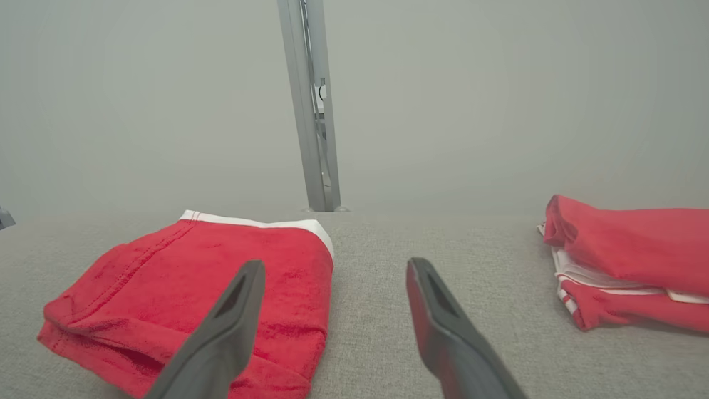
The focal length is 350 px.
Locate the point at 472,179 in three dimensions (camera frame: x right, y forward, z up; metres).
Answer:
(0.221, 0.690, 0.035)

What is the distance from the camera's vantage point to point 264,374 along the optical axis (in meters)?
0.17

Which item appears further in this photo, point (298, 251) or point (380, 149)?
point (380, 149)

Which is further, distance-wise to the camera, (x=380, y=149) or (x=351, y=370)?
(x=380, y=149)

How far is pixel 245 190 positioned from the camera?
0.78m

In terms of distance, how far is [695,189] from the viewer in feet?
2.02

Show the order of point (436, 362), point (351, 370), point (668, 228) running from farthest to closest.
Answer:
point (668, 228) → point (351, 370) → point (436, 362)

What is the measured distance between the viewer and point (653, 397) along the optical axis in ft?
0.62

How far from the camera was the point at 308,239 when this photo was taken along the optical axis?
266 mm

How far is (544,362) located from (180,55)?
2.477 ft

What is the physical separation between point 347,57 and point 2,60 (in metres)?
0.79

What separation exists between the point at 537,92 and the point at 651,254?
411mm

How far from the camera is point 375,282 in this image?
0.29 metres

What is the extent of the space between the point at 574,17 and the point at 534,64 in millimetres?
77

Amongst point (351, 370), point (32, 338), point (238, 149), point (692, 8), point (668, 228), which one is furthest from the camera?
point (238, 149)

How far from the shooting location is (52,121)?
2.600 feet

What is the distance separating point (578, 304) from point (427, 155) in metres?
0.47

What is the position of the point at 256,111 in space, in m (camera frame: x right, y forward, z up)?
(-0.194, 0.705, 0.173)

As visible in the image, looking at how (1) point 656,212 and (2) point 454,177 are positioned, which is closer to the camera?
(1) point 656,212

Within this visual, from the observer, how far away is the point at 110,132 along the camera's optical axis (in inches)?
30.70

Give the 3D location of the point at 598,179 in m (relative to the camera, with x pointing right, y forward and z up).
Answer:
(0.425, 0.644, 0.034)

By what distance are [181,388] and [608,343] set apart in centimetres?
26.5

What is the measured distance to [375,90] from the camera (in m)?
0.66
